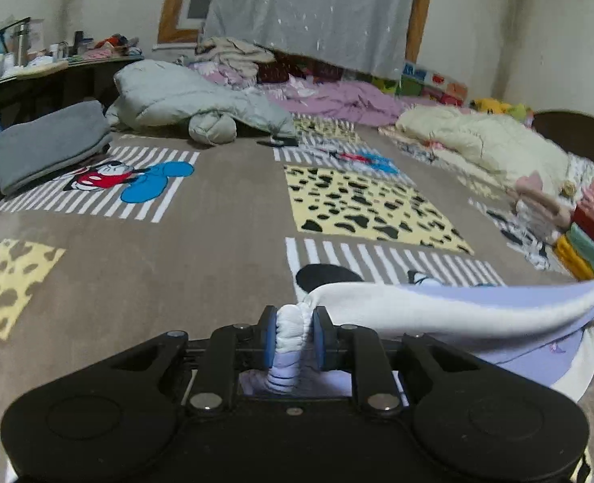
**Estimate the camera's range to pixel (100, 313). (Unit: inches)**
About 8.2 inches.

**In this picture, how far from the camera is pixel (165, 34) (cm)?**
About 125.3 centimeters.

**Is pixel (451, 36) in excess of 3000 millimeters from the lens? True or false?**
False.

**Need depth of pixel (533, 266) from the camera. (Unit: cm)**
About 44.5 centimeters.

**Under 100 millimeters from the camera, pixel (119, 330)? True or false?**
False.

